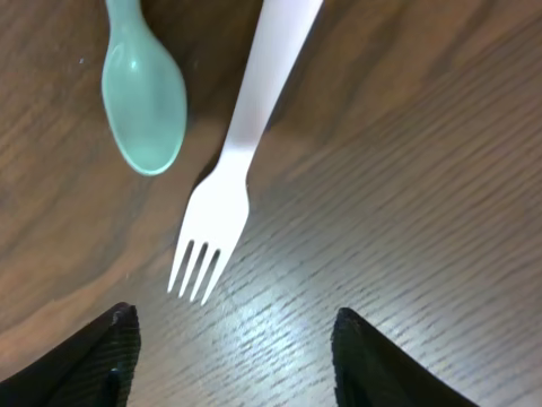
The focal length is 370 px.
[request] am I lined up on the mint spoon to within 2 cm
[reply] no
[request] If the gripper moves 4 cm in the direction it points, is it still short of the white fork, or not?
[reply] yes
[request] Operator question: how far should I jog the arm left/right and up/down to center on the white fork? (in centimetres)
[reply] right by 0.1, then up by 1.5
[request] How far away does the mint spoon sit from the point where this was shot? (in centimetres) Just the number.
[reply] 14.1
